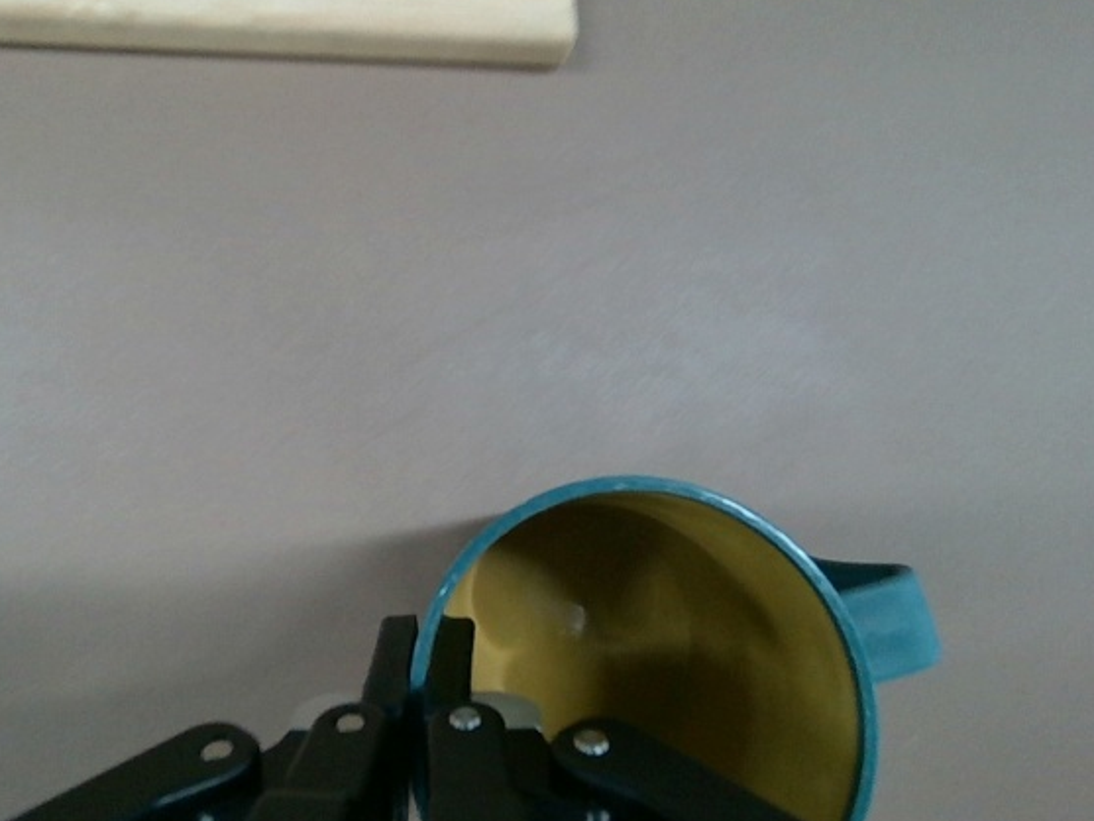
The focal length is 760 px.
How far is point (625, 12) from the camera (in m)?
0.26
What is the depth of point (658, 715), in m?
0.21
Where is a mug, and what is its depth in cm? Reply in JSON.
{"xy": [649, 603], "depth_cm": 21.3}
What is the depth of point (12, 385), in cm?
21.4
